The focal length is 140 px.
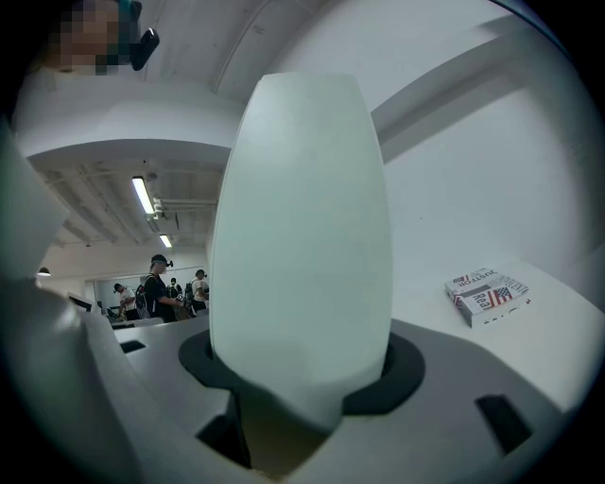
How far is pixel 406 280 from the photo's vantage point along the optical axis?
0.527 m

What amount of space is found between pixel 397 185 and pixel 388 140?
0.723 feet

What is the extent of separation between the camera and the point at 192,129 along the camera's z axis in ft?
2.839

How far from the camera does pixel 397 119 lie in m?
0.448

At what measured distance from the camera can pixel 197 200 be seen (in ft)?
8.701

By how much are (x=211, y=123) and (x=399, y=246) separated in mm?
1775

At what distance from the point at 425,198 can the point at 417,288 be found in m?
0.375

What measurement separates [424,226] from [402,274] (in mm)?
227

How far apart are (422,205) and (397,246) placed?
0.198 metres

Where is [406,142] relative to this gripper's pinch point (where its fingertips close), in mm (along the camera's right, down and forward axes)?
(451, -470, 353)

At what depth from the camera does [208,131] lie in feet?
3.153

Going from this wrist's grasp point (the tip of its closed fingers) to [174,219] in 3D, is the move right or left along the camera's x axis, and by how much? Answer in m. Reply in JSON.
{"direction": "left", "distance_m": 3.278}

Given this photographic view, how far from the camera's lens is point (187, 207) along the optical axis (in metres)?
2.709

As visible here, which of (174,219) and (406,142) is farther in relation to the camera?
(174,219)

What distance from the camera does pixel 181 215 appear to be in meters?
3.042

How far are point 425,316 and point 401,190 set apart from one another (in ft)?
1.814

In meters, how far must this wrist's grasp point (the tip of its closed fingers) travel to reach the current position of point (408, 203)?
0.629

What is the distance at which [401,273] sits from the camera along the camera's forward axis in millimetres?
546

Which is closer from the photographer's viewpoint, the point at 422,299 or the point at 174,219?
the point at 422,299

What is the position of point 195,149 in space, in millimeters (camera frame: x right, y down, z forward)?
(-920, -773, 935)

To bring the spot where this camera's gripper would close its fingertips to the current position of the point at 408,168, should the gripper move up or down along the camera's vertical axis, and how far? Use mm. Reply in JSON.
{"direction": "up", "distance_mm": 348}

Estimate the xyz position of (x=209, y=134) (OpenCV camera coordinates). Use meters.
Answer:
(-0.823, -0.932, 0.963)

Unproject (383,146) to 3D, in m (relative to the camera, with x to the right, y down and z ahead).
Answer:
(0.373, -0.432, 0.536)

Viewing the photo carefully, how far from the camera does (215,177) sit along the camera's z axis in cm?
244.7

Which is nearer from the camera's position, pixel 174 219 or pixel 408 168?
pixel 408 168
